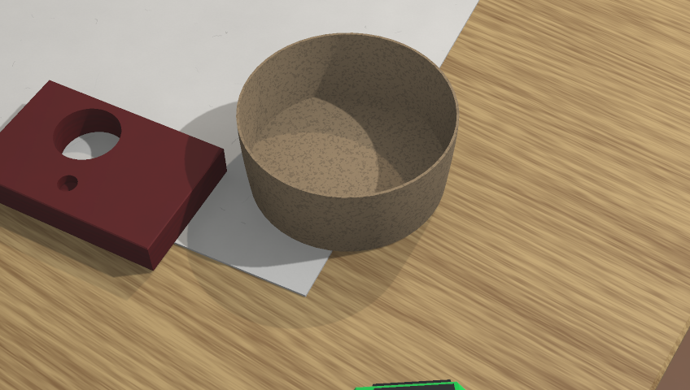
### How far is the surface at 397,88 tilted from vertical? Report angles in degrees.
4

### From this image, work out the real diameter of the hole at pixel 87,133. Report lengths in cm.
3

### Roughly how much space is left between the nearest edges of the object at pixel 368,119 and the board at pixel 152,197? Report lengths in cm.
1

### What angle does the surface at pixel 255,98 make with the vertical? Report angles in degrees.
3

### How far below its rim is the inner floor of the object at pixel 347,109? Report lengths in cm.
4

